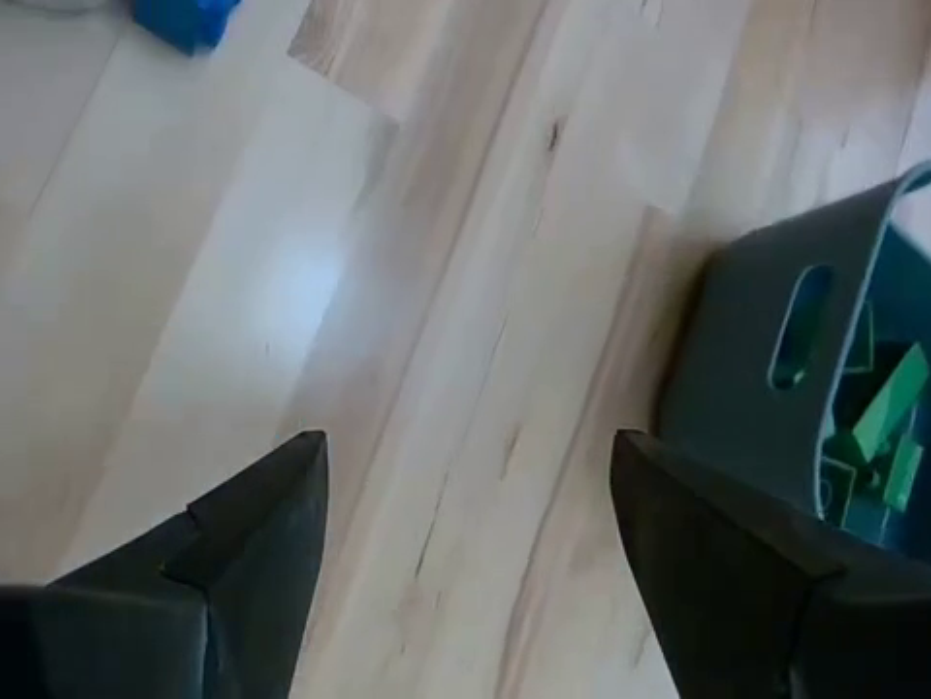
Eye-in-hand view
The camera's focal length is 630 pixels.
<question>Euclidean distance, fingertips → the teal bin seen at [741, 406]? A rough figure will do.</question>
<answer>16 cm</answer>
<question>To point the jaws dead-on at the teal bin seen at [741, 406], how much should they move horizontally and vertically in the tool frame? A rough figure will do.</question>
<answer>11 cm right and 4 cm down</answer>
